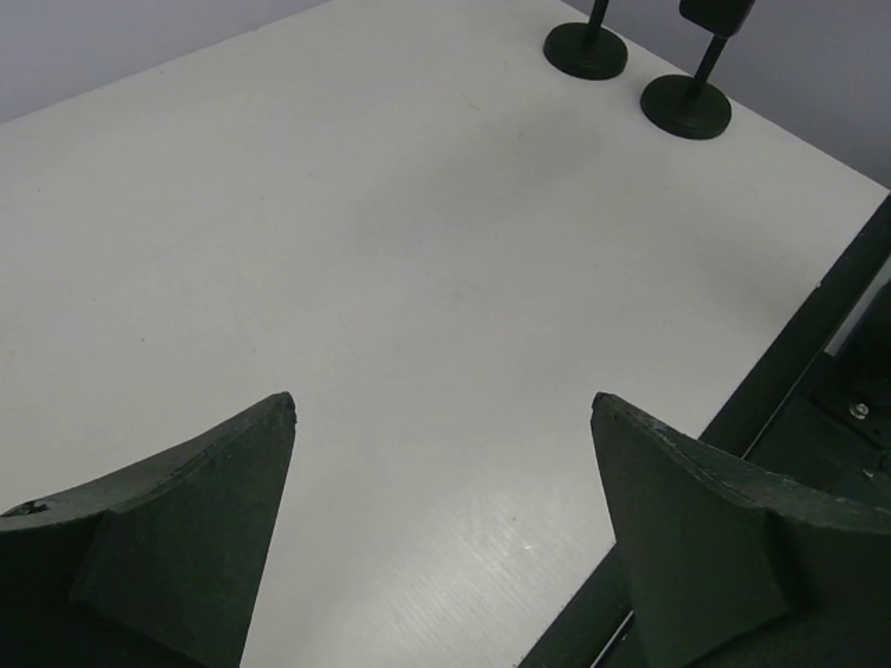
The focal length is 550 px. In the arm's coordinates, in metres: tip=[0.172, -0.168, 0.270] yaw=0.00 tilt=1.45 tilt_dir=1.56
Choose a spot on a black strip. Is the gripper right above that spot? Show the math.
Black strip: pixel (579, 633)
Going straight down, the gripper lands at: (409, 573)
Error right in the picture ≈ 0.115 m
Error up in the picture ≈ -0.036 m
Picture right, in the arm's axes = (cos(yaw), sin(yaw)) = (cos(0.00), sin(0.00)) = (1.000, 0.000)
Picture up, in the arm's axes = (-sin(yaw), cos(yaw)) = (0.000, 1.000)
Move = error right · picture right + error up · picture up = 0.115 · (1.000, 0.000) + (-0.036) · (0.000, 1.000) = (0.115, -0.036) m
Target = tip + move = (0.172, -0.168) + (0.115, -0.036) = (0.287, -0.204) m
Length of the move = √(0.115² + (-0.036)²) = 0.121 m
Lined up (within 0.02 m)? 0.121 ≥ 0.02, so no
